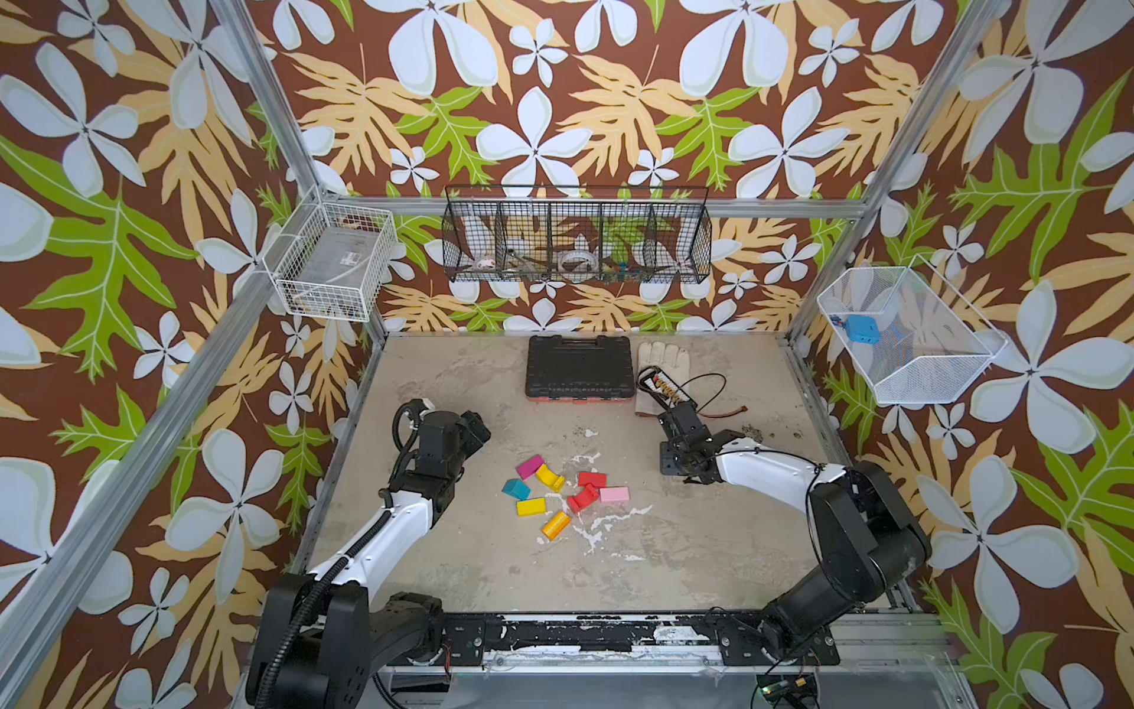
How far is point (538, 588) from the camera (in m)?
0.817
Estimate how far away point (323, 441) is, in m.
0.994
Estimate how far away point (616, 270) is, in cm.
97.9
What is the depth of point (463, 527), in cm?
88.8
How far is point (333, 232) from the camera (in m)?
0.943
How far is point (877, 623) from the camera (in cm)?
79.1
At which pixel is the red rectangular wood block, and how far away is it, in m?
(585, 478), 0.954 m
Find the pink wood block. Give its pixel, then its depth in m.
(607, 494), 0.921 m
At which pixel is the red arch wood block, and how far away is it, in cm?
(575, 504), 89.4 cm
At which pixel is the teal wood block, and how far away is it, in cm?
(514, 487), 91.3 cm
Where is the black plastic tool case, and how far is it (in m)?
(601, 368), 1.103 m
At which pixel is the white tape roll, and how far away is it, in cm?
(568, 259), 99.8 cm
